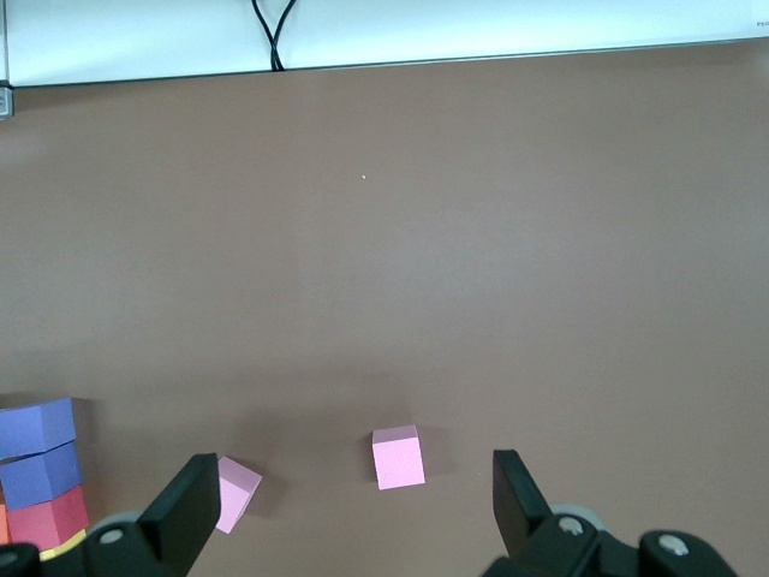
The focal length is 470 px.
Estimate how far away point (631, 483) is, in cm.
65.1
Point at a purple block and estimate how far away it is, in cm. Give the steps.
Pixel: (397, 445)
Edge pixels: (393, 428), (402, 485)
Apparent size = √((402 - 393)² + (485 - 428)²) = 58 px
Actual size ≈ 7.3 cm
Distance = focal length · actual size / apparent size = 470 · 7.3 / 58 = 59.2 cm
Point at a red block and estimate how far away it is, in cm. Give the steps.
Pixel: (49, 523)
Edge pixels: (43, 504), (58, 546)
Apparent size = √((58 - 43)² + (546 - 504)²) = 45 px
Actual size ≈ 5.8 cm
Distance = focal length · actual size / apparent size = 470 · 5.8 / 45 = 60.6 cm
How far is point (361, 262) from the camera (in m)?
0.665
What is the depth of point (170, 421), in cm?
66.2
